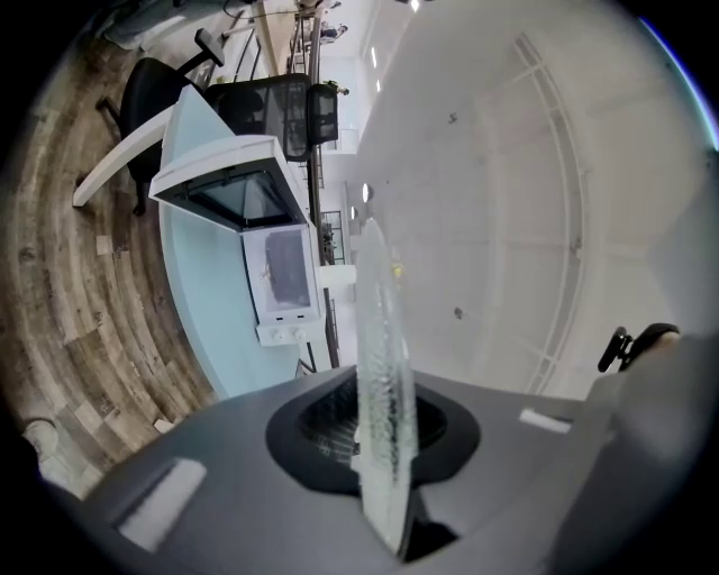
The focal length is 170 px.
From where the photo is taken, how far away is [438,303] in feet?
12.203

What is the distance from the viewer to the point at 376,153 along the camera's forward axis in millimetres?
4032

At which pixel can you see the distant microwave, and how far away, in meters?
(279, 271), 0.545 meters

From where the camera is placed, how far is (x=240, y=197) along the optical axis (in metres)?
0.276

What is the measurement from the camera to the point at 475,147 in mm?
2030

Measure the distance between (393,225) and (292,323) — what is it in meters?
4.875

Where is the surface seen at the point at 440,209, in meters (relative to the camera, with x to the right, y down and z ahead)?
(1.637, -1.583, 3.227)

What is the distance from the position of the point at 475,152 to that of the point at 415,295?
11.757ft

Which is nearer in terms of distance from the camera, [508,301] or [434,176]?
[508,301]

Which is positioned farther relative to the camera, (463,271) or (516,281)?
(463,271)

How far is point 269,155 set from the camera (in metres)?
0.177

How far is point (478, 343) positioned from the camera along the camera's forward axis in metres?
2.687

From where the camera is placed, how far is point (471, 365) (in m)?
2.835

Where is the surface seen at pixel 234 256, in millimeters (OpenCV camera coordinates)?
(-408, -87, 456)

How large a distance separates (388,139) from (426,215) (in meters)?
2.189

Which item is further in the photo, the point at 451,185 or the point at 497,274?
the point at 451,185

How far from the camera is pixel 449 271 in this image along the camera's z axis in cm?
329.6

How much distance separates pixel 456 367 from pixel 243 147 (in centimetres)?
415.7

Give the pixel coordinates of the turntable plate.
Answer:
[382,383]
